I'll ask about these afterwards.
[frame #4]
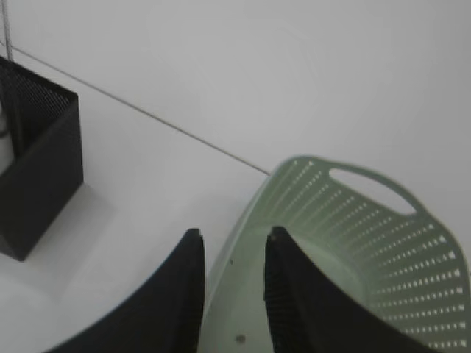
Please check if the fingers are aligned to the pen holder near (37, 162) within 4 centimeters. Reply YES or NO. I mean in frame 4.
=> NO
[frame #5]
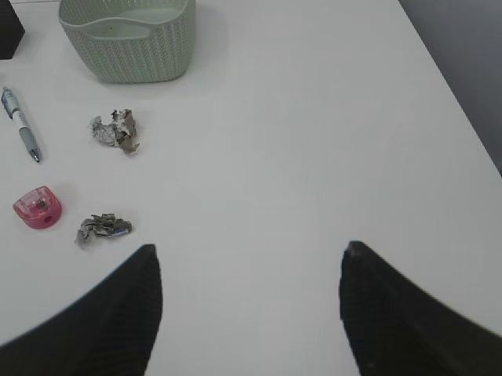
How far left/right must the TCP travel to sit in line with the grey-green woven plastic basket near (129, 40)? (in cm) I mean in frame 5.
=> 12.8 centimeters left
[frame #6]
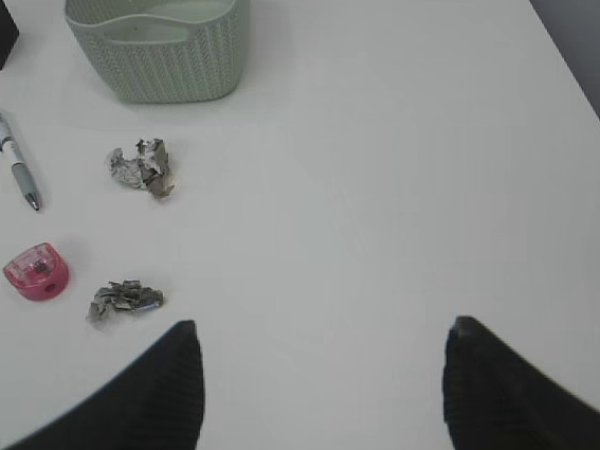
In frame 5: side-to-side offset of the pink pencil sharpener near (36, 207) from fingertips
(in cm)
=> 20.1 centimeters left
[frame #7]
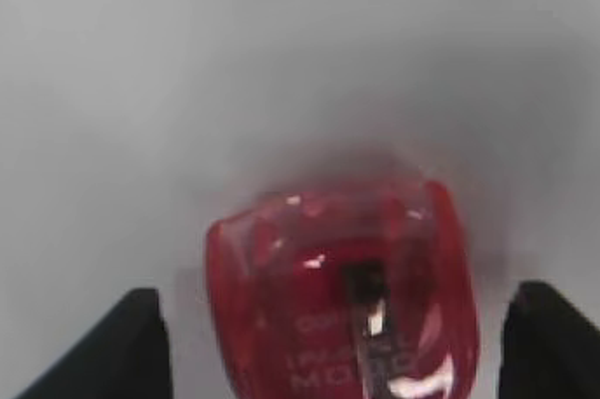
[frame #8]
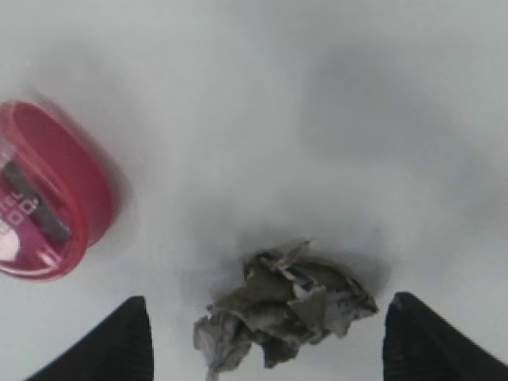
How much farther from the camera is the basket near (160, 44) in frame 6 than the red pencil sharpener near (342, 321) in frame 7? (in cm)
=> 32.0 centimeters
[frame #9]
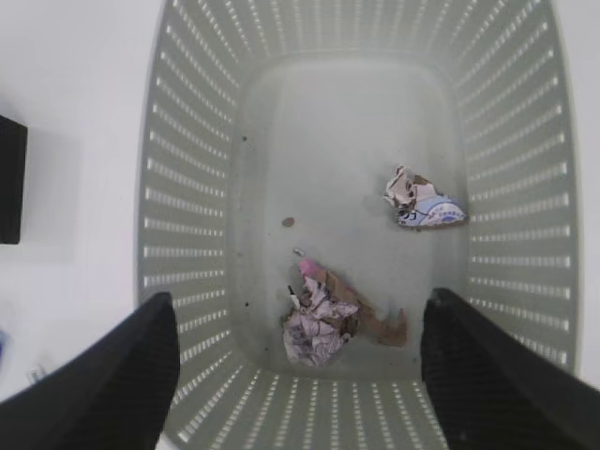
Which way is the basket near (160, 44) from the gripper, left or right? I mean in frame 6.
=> left
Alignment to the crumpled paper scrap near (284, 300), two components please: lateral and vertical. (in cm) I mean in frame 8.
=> 0.5 centimeters right, then 0.2 centimeters up
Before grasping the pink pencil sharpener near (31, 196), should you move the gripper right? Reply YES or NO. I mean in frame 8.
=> NO
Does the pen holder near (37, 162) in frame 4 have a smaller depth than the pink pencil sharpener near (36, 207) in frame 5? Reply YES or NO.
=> YES
